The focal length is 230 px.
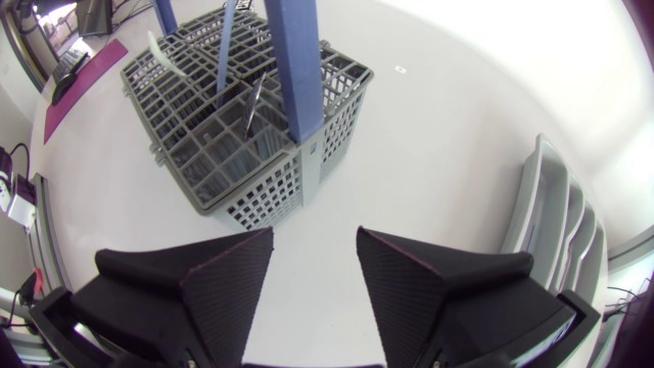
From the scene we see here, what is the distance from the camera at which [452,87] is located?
0.335 meters

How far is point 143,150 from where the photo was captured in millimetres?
257

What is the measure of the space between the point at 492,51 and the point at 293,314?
2.145 ft

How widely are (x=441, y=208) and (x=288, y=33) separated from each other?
0.240m

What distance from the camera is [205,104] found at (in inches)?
5.36

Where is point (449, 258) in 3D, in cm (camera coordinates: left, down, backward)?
(-4.2, 2.7, -6.2)

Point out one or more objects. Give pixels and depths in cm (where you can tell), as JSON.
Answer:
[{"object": "tray", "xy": [552, 225]}, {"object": "basket", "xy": [235, 133], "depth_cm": 12.8}]

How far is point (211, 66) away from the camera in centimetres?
15.9

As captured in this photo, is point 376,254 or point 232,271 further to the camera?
point 376,254

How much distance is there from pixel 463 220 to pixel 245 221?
0.233 m

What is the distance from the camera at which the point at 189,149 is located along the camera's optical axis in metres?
0.124

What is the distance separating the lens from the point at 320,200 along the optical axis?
0.236 m

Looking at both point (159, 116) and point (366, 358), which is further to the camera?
point (366, 358)

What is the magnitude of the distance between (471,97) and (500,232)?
0.237m

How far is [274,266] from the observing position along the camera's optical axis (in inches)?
8.06

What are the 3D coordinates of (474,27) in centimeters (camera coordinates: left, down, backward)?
(-37.6, -34.8, -38.0)

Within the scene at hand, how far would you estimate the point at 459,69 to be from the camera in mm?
367
